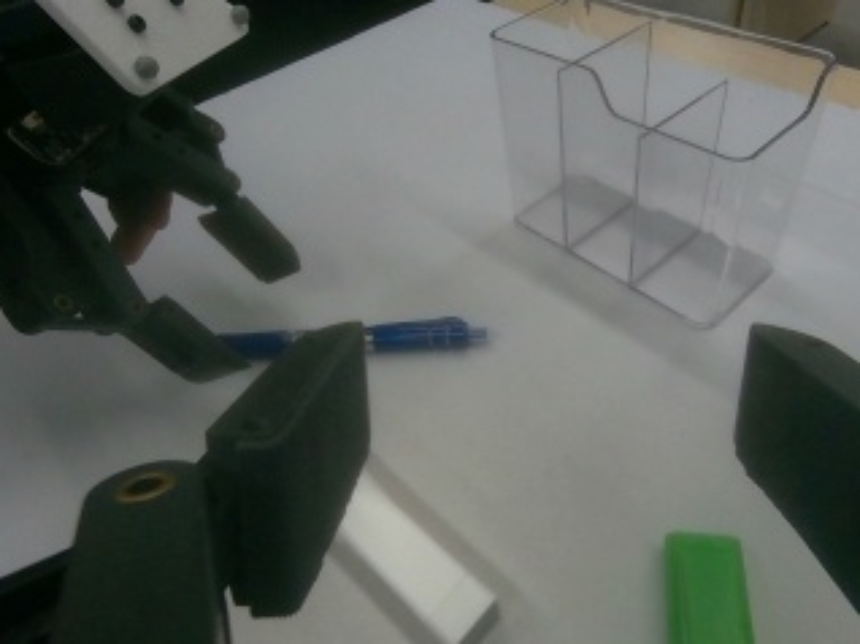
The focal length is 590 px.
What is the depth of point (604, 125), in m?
0.231
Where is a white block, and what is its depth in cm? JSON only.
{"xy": [420, 569], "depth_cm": 18.1}
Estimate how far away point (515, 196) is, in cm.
31.0
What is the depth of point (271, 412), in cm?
7.0
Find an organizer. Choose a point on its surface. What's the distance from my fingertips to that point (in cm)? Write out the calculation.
Where the fingertips would meet: at (545, 364), depth ≈ 11.2 cm
Organizer: at (663, 158), depth ≈ 21.8 cm
Ahead = object depth - fingertip depth = 21.8 - 11.2 = 10.6 cm
Right of the fingertips ≈ 5.3 cm
Down from the fingertips ≈ -6.9 cm
Total distance = sqrt(ahead^2 + right^2 + down^2) = sqrt(10.6^2 + 5.3^2 + (-6.9)^2) = 13.7 cm
